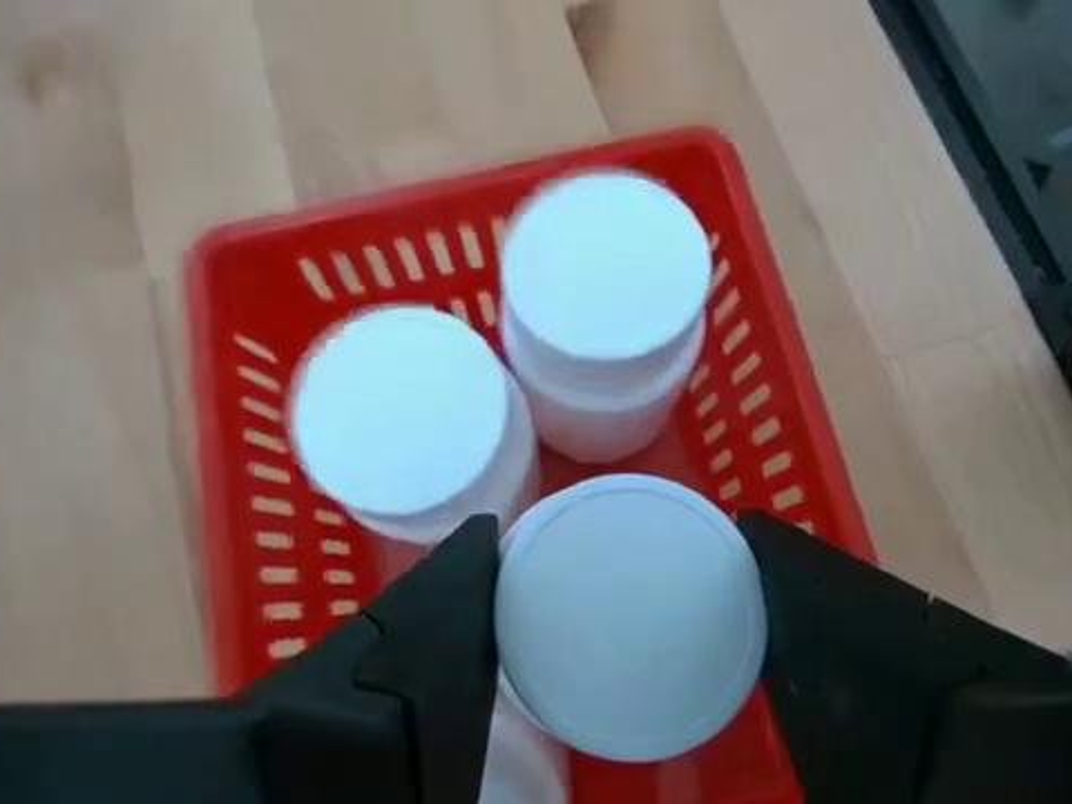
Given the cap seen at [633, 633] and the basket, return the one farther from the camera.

The basket.

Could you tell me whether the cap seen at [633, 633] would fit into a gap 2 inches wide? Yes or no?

Yes.

